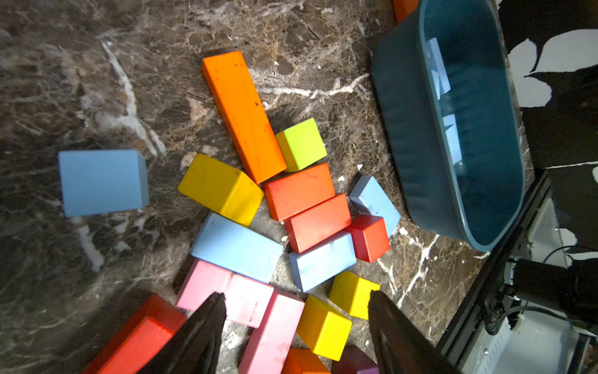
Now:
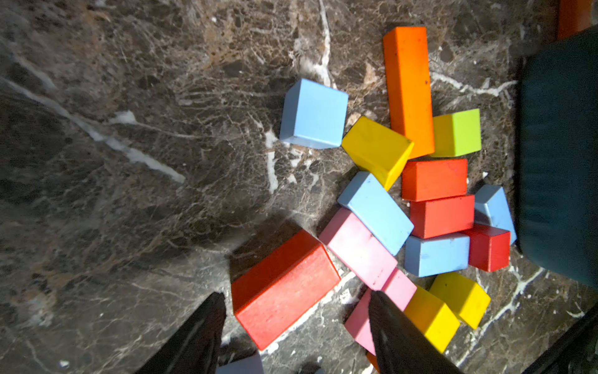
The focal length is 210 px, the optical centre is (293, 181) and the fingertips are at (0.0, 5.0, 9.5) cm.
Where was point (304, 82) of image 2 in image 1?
[64, 154]
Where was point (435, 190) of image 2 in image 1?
[298, 203]
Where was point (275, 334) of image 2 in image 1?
out of view
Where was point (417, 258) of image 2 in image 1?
[298, 274]
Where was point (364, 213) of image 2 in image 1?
[215, 255]
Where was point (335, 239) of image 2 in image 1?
[186, 295]
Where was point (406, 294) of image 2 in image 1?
[293, 315]
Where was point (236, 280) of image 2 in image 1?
out of view
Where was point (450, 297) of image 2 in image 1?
[342, 298]
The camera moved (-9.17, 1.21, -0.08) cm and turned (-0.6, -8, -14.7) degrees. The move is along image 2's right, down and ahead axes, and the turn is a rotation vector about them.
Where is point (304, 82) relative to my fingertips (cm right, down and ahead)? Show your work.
Same point in image 1: (64, 154)
Lens distortion: small
Corrected for the turn = (64, 154) rotated by (0.6, 8, 14.7) degrees = (132, 108)
Parallax in x = 132 − 304 = -172 px
Pixels from centre = 132 − 293 = -161 px
Depth = (focal length × move right − pixels from centre × move ahead) ÷ parallax = (210 × (-9.17) − (-161) × (-0.08)) ÷ (-172) = (-1925.7 − 12.88) ÷ (-172) = -1938.58 ÷ (-172) = 11.3 cm
Right of the camera ≈ 0.6 cm
Down from the camera ≈ -5.0 cm
From the fingertips = (right, down, depth) − fingertips = (0.6, -5.0, 11.3) − (0.0, 5.0, 9.5) = (0.6, -10.0, 1.8) cm
Between the fingers? no
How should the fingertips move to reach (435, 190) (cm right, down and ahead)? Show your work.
Same point in image 1: (298, 203)
Lens distortion: small
Corrected for the turn = (298, 203) rotated by (0.6, 8, 14.7) degrees = (322, 205)
Parallax in x = 322 − 435 = -113 px
Pixels from centre = 322 − 293 = 29 px
Depth = (focal length × move right − pixels from centre × move ahead) ÷ parallax = (210 × (-9.17) − 29 × (-0.08)) ÷ (-113) = (-1925.7 − (-2.32)) ÷ (-113) = -1923.38 ÷ (-113) = 17.0 cm
Right of the camera = (x − centre x) × depth ÷ focal length = (435 − 293) × 17.0 ÷ 210 = 11.5 cm
Down from the camera = (y − centre y) × depth ÷ focal length = (190 − 181) × 17.0 ÷ 210 = 0.7 cm
From the fingertips = (right, down, depth) − fingertips = (11.5, 0.7, 17.0) − (0.0, 5.0, 9.5) = (11.5, -4.3, 7.5) cm
Between the fingers? no
